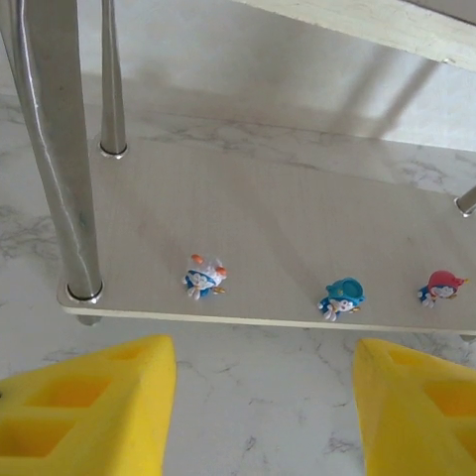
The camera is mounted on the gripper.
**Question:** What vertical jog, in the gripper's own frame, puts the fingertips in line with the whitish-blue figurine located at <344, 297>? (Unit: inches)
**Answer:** 5.8 in down

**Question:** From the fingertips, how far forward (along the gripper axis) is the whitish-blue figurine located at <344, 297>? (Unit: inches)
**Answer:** About 8.3 in

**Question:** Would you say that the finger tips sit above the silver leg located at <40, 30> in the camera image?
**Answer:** No

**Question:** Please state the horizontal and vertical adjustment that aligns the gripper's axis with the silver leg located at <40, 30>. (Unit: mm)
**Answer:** 79 mm left, 69 mm up

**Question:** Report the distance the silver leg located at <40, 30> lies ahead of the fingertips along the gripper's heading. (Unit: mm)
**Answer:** About 80 mm

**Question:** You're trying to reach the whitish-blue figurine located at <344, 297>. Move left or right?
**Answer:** Right

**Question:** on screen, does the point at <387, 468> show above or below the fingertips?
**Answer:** Below

